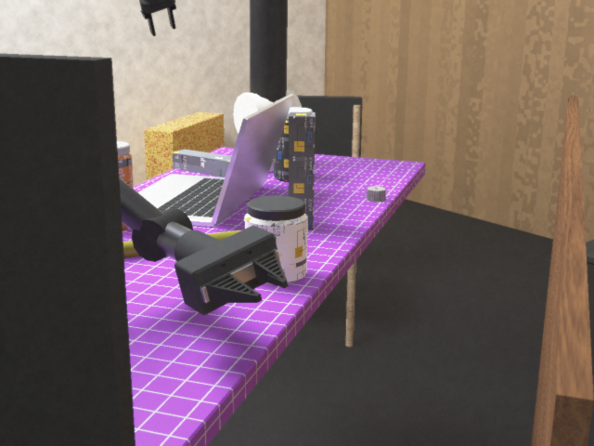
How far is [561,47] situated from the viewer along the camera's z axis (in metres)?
3.824

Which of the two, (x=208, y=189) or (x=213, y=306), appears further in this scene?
(x=208, y=189)

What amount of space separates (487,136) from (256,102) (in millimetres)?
2839

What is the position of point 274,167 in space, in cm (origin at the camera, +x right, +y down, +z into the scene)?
(-4.8, -11.6, 163.1)

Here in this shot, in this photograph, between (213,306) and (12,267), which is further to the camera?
(213,306)

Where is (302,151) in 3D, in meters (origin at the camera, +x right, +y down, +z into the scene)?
(0.008, -0.115, 1.262)

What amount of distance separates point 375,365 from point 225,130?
2.425m

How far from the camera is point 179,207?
4.534 ft

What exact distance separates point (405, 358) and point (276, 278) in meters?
2.014

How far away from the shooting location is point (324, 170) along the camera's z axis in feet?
5.658

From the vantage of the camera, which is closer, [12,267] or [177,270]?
[12,267]

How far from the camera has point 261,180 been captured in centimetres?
153.5

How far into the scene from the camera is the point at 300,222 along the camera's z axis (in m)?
1.040

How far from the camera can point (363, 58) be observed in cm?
486.4

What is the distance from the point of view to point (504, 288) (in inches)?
133.12

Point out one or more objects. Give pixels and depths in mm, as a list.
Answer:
- laptop [238, 176]: 1333 mm
- box [200, 163]: 1680 mm

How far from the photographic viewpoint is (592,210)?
12.641 feet

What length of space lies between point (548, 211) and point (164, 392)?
11.754 feet
